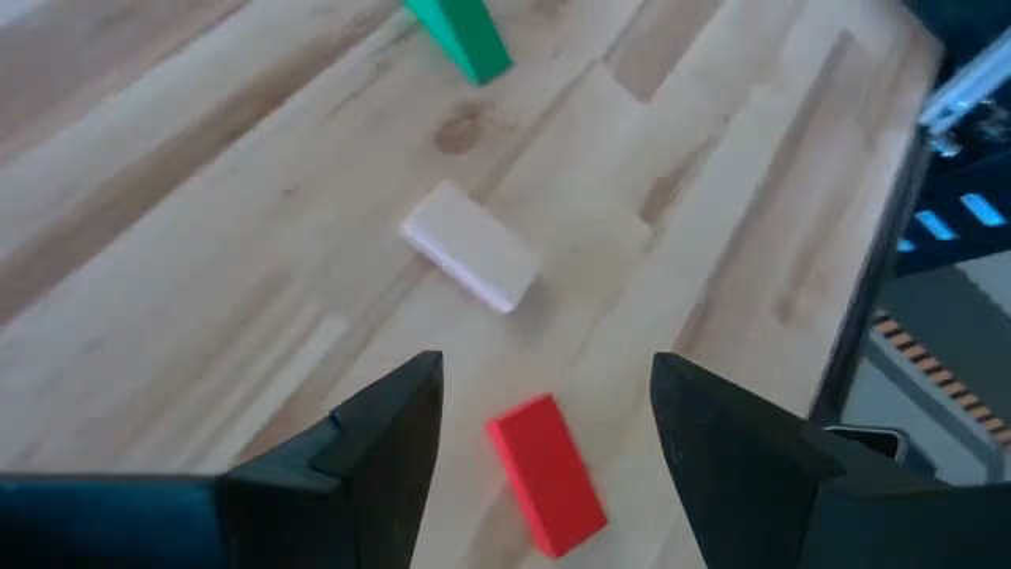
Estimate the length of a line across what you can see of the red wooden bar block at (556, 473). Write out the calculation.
Physical size ≈ 3.2 cm
Opposite edges: (513, 492), (583, 462)
Apparent size = √((583 − 513)² + (492 − 462)²) = 76 px
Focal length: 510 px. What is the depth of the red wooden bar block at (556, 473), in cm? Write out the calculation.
Depth = focal length × physical size / apparent size = 510 × 3.2 / 76 = 21.5 cm
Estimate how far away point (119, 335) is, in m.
0.186
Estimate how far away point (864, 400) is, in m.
1.593
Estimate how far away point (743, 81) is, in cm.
34.4
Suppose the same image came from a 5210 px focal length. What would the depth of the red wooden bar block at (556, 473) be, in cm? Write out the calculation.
Depth = focal length × physical size / apparent size = 5210 × 3.2 / 76 = 219.4 cm
